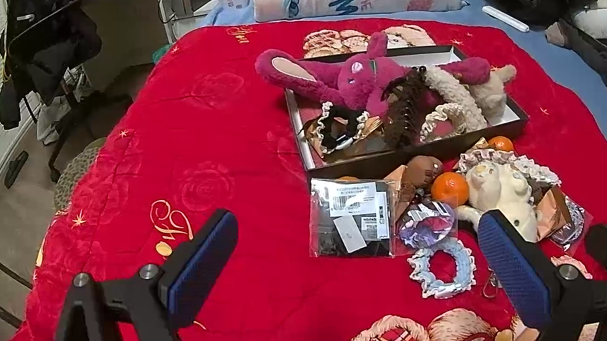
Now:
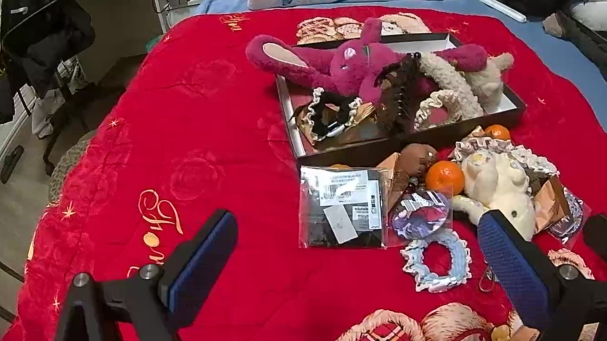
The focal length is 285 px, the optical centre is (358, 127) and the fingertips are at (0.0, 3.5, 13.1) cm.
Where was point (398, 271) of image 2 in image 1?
[405, 278]
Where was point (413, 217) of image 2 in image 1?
[419, 226]
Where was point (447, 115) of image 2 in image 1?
[452, 127]
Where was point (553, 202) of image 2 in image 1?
[555, 211]
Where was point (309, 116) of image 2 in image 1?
[318, 130]
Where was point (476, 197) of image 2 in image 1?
[479, 207]
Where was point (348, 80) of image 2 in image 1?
[356, 94]
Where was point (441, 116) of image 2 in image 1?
[446, 129]
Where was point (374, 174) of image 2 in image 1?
[381, 186]
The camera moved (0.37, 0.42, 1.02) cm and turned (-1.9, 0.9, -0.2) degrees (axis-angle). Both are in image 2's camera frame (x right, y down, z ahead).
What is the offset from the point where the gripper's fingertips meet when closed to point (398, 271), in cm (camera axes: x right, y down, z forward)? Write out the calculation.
Match in image 1: (405, 278)
Lens distortion: too large to triangulate
Depth ≈ 21.6 cm
Right of the camera ≈ 3.4 cm
Down from the camera ≈ 12.1 cm
Offset = (right, down, depth) − fingertips = (3.4, 12.1, 21.6) − (0.0, 3.5, 13.1) = (3.4, 8.6, 8.5) cm
If I closed now, would that point be between the fingertips? no
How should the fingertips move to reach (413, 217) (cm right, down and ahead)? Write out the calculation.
Match in image 1: (419, 226)
Lens distortion: small
With the camera's turn undone = (419, 226) rotated by (1.9, -0.9, 0.2) degrees = (413, 215)
Shift in y = 215 − 217 = -2 px, too small to triangulate
Depth ≈ 24.5 cm
Right of the camera ≈ 5.0 cm
Down from the camera ≈ 8.1 cm
Offset = (right, down, depth) − fingertips = (5.0, 8.1, 24.5) − (0.0, 3.5, 13.1) = (5.0, 4.6, 11.4) cm
If I closed now, would that point be between the fingertips? no
